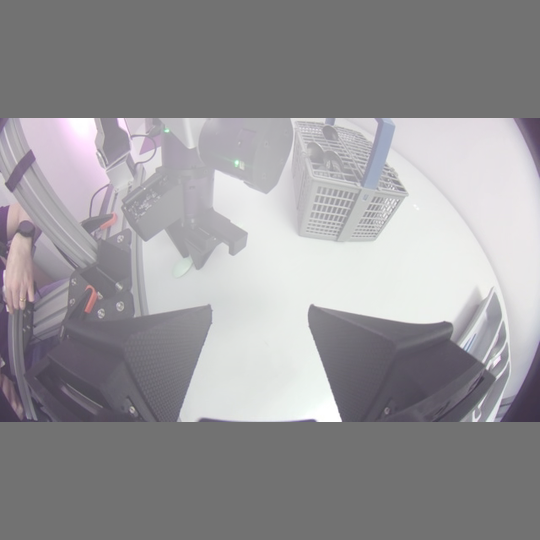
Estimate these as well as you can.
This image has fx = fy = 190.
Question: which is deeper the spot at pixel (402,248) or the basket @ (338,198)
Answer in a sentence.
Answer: My answer is the spot at pixel (402,248).

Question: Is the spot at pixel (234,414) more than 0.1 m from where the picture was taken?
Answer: yes

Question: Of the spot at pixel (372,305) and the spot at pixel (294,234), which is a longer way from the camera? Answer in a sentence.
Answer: The spot at pixel (294,234) is the more distant one.

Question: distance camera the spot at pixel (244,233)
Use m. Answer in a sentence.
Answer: I'd estimate 0.193 m.

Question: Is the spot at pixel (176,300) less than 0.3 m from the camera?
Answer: yes

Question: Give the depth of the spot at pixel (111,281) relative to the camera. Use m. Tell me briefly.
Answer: About 0.200 m.

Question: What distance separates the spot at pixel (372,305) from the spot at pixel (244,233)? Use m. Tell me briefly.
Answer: Around 0.208 m.

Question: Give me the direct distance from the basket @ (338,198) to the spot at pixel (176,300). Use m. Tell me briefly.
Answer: Straight line: 0.260 m.

